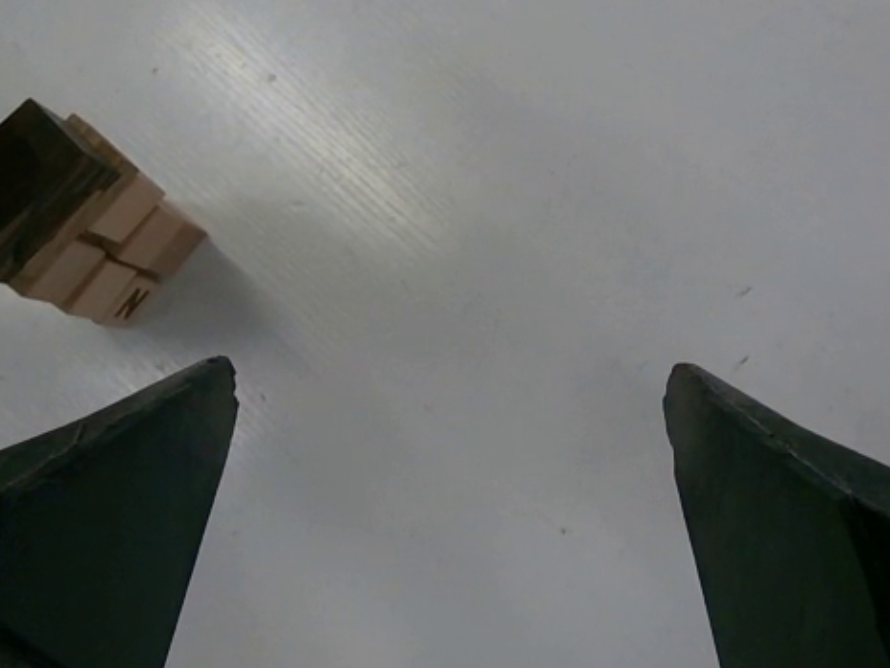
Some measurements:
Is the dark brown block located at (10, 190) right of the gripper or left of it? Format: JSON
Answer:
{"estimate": "left"}
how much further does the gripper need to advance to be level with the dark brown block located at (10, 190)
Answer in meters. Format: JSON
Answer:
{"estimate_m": 0.106}
